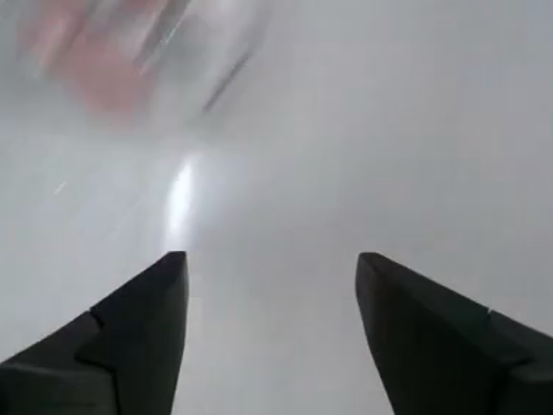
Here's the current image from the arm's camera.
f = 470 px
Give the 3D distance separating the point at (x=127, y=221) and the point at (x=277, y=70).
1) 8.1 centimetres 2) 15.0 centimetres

2) 15.0 centimetres

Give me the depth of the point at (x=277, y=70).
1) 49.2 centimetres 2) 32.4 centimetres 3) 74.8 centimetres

2) 32.4 centimetres

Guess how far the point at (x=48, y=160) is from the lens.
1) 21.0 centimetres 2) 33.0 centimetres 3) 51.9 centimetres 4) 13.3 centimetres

2) 33.0 centimetres

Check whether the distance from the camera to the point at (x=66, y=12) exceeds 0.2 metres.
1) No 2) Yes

2) Yes

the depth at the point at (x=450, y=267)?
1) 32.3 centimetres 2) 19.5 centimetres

1) 32.3 centimetres

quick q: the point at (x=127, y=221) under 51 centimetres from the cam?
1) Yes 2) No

1) Yes

